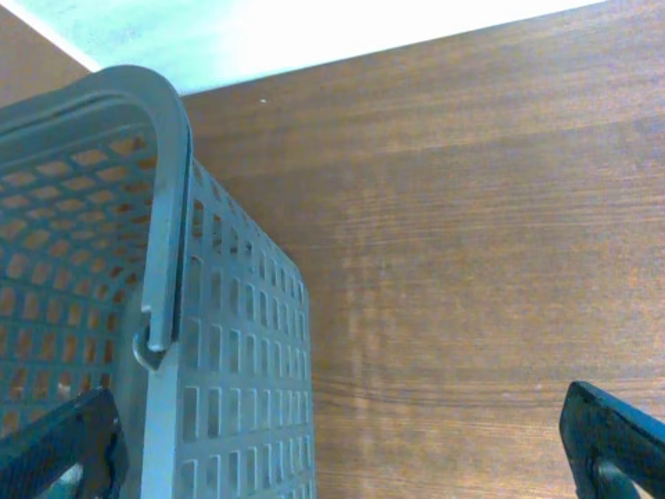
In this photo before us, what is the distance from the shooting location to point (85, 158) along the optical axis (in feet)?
1.10

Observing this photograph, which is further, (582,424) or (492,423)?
(492,423)

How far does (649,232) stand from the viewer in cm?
39.3

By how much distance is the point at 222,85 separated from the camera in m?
0.66

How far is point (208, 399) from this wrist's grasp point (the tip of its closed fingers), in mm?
170

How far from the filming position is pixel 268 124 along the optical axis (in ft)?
1.96

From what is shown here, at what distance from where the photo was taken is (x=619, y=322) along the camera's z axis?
38.0cm

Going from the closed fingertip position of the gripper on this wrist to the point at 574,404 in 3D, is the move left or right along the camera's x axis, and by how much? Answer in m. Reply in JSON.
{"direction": "right", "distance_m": 0.048}

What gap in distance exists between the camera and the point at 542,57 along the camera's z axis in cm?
48.3

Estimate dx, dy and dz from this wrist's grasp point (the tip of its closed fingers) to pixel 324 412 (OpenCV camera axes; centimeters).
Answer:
(-0.9, 13.0, 35.7)

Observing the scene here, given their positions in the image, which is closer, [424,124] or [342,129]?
[424,124]

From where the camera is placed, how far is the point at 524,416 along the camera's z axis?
1.263 ft

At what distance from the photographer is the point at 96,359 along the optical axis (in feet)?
1.68

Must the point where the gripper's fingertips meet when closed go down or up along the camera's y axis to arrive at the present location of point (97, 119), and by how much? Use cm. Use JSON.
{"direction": "up", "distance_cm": 11.5}

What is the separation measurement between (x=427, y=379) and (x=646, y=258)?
0.732 feet

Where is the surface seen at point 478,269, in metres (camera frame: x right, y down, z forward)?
(0.144, 0.020, 0.439)

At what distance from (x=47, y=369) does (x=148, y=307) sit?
0.32 m

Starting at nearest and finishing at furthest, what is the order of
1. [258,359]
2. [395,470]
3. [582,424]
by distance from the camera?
[582,424]
[258,359]
[395,470]

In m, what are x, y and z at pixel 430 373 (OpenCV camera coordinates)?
(0.093, 0.118, 0.425)

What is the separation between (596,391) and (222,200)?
0.26 meters

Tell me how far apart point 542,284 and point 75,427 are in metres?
0.41

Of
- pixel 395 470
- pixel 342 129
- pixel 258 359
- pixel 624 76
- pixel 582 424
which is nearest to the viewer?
pixel 582 424

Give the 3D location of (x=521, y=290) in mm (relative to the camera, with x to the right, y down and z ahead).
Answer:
(178, 38, 418)

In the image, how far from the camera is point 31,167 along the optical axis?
13.01 inches

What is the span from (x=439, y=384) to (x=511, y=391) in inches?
2.51

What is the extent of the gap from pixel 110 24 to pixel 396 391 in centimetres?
55.4

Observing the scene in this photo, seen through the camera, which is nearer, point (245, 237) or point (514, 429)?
point (245, 237)
